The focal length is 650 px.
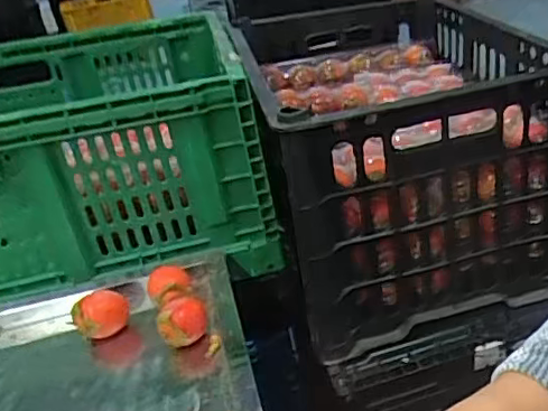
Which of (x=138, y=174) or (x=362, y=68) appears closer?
(x=138, y=174)

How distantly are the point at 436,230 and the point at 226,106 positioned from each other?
0.835 ft

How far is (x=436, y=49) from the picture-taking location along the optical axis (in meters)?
1.034

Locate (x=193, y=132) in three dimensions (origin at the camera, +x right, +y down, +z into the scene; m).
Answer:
(-0.075, -0.070, 0.653)

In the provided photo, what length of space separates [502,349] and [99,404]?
414mm

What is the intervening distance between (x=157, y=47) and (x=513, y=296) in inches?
23.83

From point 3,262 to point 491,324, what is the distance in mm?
525

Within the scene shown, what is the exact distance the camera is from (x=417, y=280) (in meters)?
0.709

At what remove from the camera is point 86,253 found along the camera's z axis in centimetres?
69.4

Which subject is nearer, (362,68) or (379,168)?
(379,168)

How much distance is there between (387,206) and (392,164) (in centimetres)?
4.8

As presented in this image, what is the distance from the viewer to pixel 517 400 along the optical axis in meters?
0.322

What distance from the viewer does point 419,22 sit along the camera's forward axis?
3.513ft

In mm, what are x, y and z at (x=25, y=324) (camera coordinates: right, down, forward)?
(-235, 116, 666)

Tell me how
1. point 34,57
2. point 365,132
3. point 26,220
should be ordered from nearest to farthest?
point 365,132 < point 26,220 < point 34,57

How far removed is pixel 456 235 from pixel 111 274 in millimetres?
369

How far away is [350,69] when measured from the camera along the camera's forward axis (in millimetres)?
999

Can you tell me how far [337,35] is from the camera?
1.019 meters

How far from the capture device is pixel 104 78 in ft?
3.222

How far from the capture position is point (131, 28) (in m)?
0.957

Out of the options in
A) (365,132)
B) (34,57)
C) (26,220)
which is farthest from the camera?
(34,57)

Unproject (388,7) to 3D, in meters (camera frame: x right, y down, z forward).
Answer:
(0.185, -0.318, 1.035)

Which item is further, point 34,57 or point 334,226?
point 34,57
